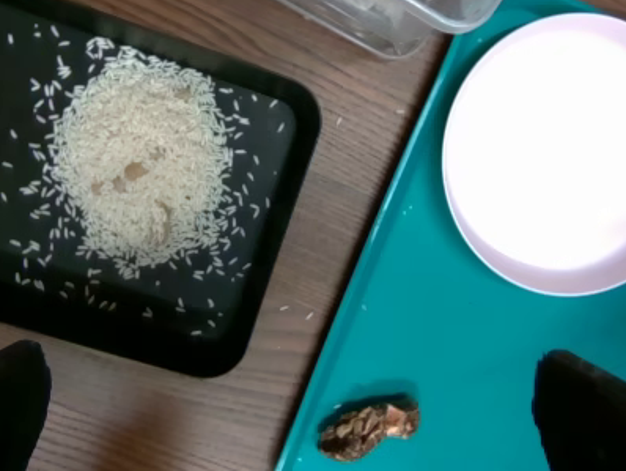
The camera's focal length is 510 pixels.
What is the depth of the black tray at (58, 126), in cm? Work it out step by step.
Real size ≈ 19.9 cm
Edge pixels: (1, 320), (92, 12)
Size in the image = √((92 − 1)² + (320 − 12)²) = 321 px
Distance = focal length × real size / size in the image = 510 × 19.9 / 321 = 31.6 cm
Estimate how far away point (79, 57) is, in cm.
31.7
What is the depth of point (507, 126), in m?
0.34
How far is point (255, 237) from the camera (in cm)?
33.9
